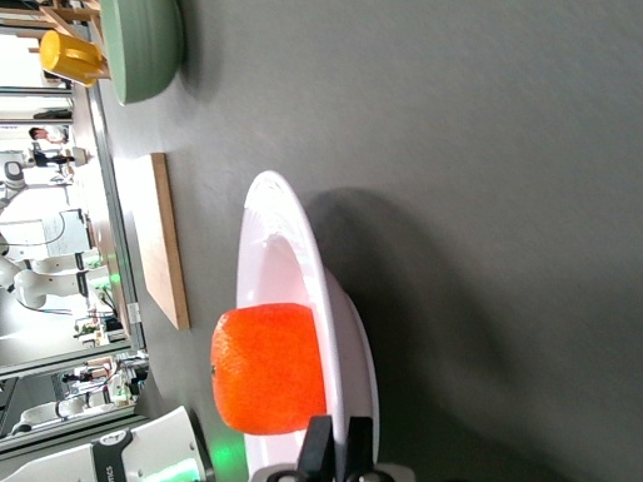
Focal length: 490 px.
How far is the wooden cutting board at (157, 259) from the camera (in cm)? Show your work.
Actual span ≈ 23.3 cm
Opposite edges: (143, 157), (166, 316)
Span in pixels = √((166 − 143)² + (316 − 157)²) = 161 px
Distance = focal length × actual span ÷ span in pixels = 490 × 23.3 ÷ 161 = 70.9 cm
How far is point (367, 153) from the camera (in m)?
0.206
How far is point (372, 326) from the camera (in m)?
0.225
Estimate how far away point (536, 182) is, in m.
0.135
